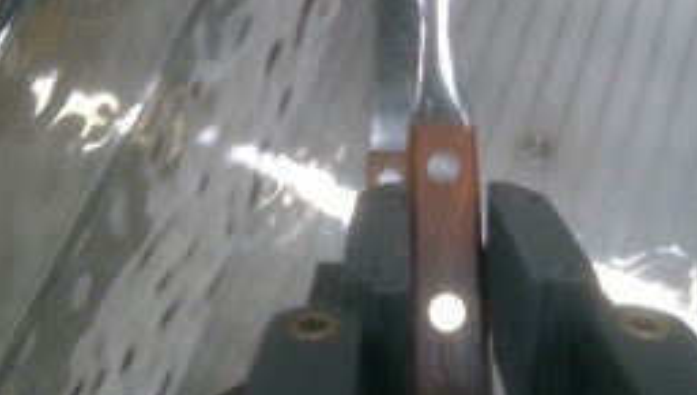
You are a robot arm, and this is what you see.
> Pixel (423, 211) — depth?
A. 2.4 inches
B. 3.5 inches
B
> Pixel (191, 129) — depth?
A. 38.8 inches
B. 5.2 inches
C. 19.9 inches
D. 10.2 inches
B
> Pixel (268, 66) — depth?
A. 6.1 inches
B. 9.8 inches
A
> Pixel (556, 14) — depth?
A. 7.6 inches
B. 4.0 inches
A
